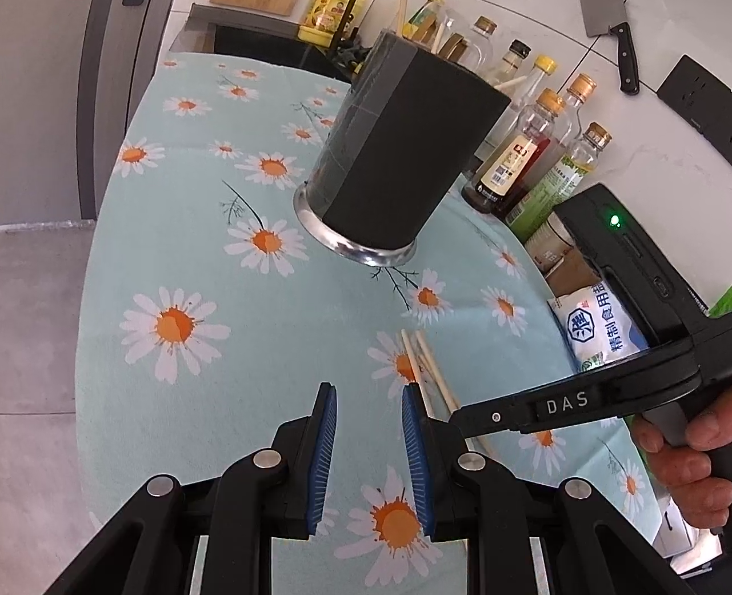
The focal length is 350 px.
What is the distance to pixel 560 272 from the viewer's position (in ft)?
1.299

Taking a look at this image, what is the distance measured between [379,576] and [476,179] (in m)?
0.460

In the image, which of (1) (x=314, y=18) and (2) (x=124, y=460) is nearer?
(2) (x=124, y=460)

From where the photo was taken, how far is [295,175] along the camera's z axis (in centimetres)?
32.2

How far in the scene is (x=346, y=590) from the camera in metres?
0.124

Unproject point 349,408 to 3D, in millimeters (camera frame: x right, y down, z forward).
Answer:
(-9, 63, 193)

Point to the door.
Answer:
(107, 68)

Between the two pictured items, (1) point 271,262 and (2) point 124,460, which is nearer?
(2) point 124,460

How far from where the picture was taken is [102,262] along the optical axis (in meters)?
0.175

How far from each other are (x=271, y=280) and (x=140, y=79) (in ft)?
3.591

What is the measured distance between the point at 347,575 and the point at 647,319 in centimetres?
17.5

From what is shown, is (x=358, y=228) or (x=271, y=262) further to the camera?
(x=358, y=228)

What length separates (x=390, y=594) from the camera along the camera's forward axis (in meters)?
0.129

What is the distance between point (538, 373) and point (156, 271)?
1.037ft

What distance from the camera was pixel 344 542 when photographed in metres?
0.141

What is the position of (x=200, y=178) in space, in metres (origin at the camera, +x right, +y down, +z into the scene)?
(-0.139, -0.100, 0.262)

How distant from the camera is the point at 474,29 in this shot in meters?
0.456

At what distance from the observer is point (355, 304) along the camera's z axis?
0.813ft
